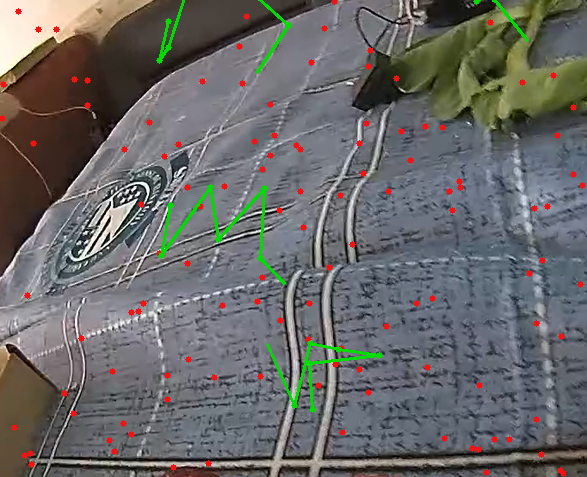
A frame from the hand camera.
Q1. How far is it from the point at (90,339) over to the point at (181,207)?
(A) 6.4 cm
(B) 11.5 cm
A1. B

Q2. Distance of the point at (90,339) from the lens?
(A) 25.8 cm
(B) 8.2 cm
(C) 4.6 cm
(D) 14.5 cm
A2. A

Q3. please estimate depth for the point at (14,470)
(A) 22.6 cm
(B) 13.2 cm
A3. A

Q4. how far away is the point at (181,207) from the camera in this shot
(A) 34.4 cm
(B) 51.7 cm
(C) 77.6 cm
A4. A

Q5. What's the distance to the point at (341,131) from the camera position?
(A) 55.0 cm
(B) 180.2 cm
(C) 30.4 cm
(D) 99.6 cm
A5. C

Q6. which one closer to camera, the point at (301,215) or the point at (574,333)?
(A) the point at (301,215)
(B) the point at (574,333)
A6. B

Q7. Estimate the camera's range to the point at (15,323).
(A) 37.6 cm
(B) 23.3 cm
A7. A

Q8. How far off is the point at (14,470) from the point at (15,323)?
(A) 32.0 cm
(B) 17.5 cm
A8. B

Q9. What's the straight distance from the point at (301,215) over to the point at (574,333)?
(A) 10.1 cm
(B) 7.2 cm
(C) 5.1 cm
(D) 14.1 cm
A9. D

